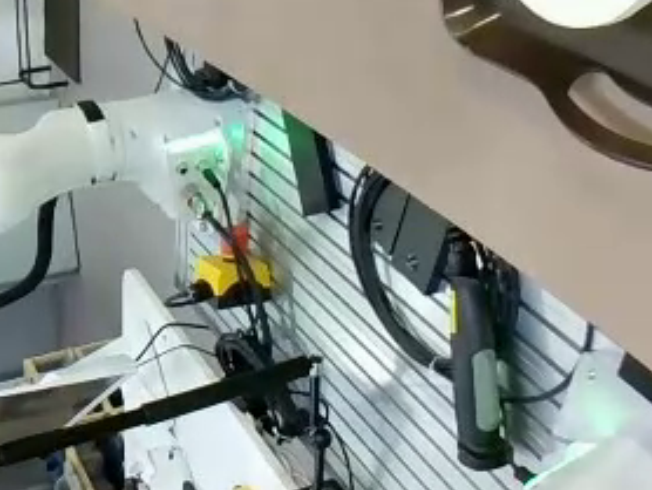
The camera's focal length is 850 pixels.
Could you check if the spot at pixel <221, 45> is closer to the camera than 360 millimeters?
no

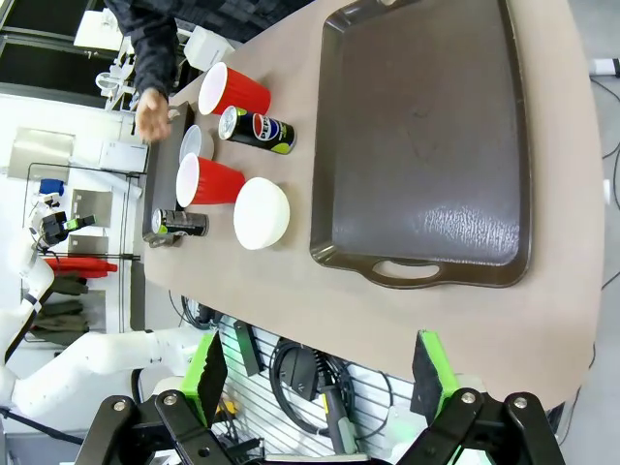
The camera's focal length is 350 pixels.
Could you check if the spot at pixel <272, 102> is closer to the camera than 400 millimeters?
no

